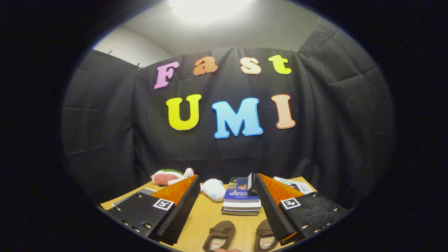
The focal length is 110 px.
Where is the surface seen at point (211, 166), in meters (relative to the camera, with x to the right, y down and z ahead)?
(-0.132, 0.322, 0.854)

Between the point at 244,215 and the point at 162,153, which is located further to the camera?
the point at 162,153

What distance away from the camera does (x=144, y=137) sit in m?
0.90

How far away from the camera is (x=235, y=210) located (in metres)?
0.37

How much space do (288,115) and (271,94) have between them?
0.768 ft

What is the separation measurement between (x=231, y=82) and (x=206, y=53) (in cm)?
53.7

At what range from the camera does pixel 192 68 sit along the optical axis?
36.79 inches

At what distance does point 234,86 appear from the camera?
879mm

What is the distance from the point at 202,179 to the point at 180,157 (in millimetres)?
277

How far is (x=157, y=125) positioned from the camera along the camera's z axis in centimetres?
91.1

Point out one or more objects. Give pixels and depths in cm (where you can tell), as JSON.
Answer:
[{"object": "wooden table", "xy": [207, 217]}, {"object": "watermelon-shaped plush", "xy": [167, 176], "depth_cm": 63.6}, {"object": "white plush toy", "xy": [214, 189], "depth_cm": 51.0}]

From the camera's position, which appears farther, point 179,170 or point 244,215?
point 179,170

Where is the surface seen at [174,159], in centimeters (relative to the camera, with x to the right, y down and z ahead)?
(-45.6, 28.0, 88.3)

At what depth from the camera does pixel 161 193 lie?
0.09 m

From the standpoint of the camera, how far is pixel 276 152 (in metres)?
0.82

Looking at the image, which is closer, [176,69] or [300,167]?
[300,167]

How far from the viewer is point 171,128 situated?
90.6cm

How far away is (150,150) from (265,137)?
1.03 m
